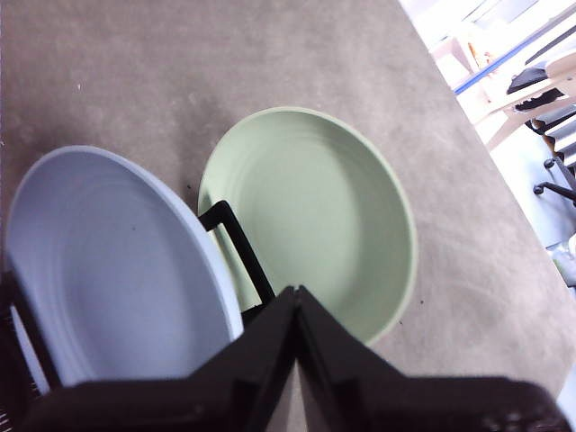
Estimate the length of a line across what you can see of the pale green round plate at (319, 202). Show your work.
Real size ~ 18.5 cm
Edges: (235, 125), (405, 304)
Size in pixels = sqrt((405 - 235)**2 + (304 - 125)**2) = 247 px
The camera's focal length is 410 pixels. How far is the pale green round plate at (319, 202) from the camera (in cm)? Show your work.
Distance from the camera = focal length * real size / size in pixels = 410 * 18.5 / 247 = 30.7 cm
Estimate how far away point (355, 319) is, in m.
0.309
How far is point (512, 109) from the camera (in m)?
1.714
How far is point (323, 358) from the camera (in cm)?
8.5
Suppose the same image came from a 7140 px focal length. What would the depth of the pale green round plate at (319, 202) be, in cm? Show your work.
Distance from the camera = focal length * real size / size in pixels = 7140 * 18.5 / 247 = 534.8 cm
